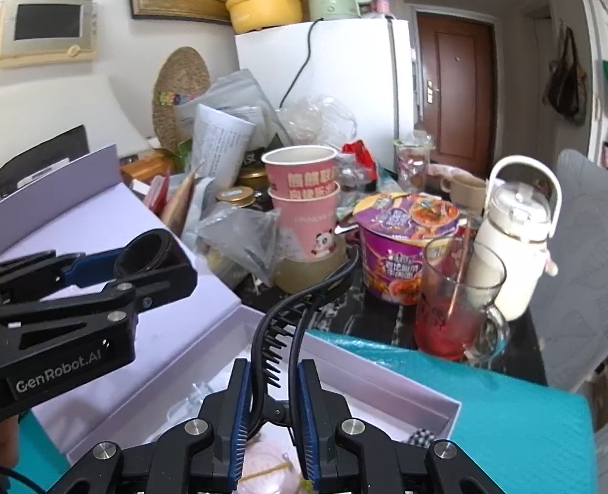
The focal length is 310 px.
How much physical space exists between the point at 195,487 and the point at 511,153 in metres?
3.594

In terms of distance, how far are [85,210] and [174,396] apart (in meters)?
0.232

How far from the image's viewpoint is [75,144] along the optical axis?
0.280 metres

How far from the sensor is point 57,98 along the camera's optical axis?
1.239 ft

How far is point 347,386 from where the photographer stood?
9.68 inches

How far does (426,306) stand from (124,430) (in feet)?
0.988

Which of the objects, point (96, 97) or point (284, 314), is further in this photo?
point (96, 97)

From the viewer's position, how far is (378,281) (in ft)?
1.206

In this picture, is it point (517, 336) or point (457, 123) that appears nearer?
point (517, 336)

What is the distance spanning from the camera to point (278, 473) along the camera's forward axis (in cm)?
18.0

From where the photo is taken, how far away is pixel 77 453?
0.147 m

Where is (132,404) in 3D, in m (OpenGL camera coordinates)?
(-0.139, -0.125, -0.195)

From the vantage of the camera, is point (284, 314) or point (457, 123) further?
point (457, 123)

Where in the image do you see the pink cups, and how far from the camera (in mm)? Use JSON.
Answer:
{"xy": [306, 188], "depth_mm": 332}

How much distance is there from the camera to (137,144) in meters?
0.481

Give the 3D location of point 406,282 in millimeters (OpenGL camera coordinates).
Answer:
(122, -40, -347)

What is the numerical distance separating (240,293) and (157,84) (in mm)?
394

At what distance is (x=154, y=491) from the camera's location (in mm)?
41

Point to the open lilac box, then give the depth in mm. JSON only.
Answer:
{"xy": [380, 381], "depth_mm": 219}
